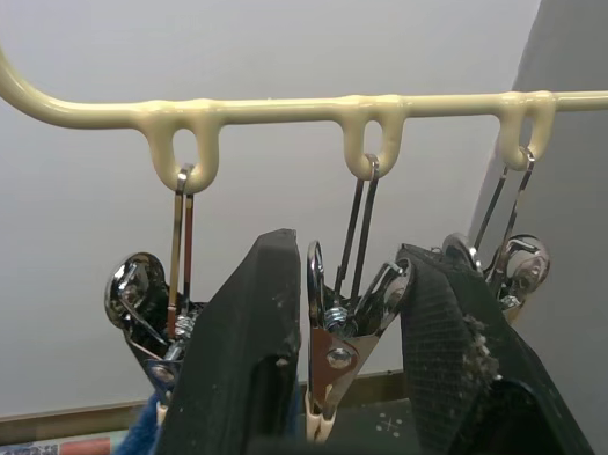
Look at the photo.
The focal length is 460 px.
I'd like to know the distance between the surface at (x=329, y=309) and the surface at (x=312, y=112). ~0.055 m
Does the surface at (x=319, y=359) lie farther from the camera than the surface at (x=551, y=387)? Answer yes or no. yes
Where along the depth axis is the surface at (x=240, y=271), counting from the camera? ~0.083 m
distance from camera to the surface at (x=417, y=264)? ~0.091 m
